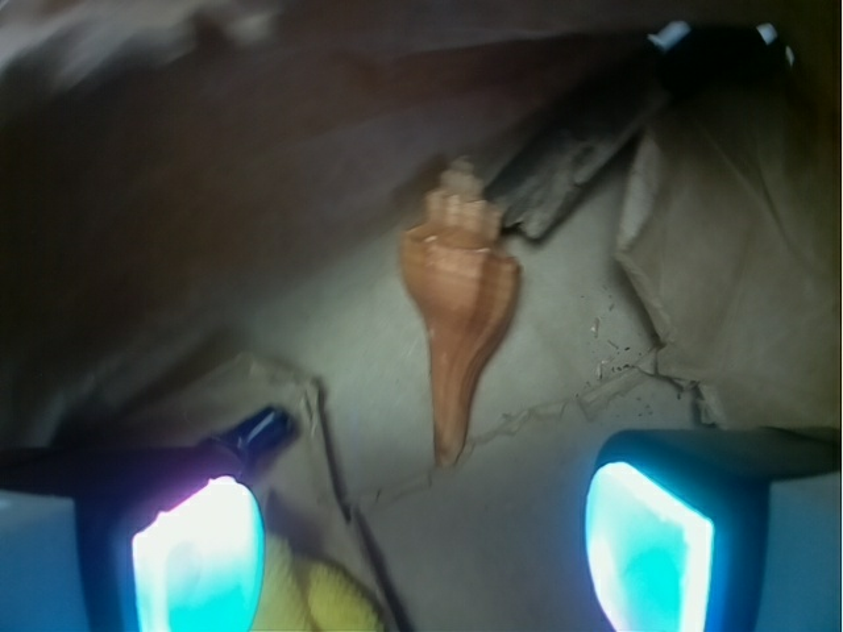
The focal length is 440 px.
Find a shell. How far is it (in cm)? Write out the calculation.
Position in the image: (460, 296)
Edges: (422, 318), (518, 300)
Apparent size = √((518 − 422)² + (318 − 300)²) = 98 px
Real size ≈ 2.6 cm
Depth = focal length × real size / apparent size = 440 × 2.6 / 98 = 11.7 cm
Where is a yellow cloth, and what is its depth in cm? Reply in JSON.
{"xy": [310, 599], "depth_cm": 11.0}
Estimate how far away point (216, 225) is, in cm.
11.7
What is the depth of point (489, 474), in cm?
11.9
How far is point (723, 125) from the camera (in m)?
0.112
